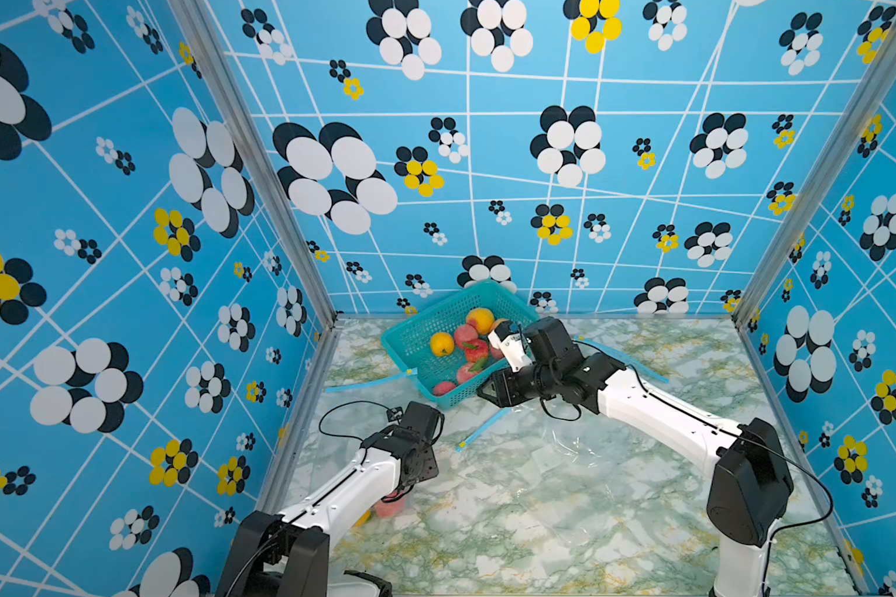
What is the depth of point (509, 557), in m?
0.83
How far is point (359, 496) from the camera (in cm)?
53.1
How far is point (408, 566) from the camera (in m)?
0.82
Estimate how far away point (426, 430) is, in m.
0.73
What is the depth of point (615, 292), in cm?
121.6
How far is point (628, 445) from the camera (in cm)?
97.7
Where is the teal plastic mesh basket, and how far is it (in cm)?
(411, 341), 110.4 cm
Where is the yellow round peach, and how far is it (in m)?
(442, 343), 1.102 m
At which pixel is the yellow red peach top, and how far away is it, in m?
(480, 318), 1.142 m
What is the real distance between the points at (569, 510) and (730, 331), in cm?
70.4
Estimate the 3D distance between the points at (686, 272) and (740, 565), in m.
0.78
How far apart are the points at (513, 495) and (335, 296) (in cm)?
75.3
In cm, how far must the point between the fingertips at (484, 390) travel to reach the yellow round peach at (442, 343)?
31.3
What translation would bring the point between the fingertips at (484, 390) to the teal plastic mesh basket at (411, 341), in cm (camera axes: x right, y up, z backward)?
-20.4, 10.4, -27.3
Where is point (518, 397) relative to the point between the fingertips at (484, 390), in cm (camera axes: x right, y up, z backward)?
6.4, -0.6, 8.1
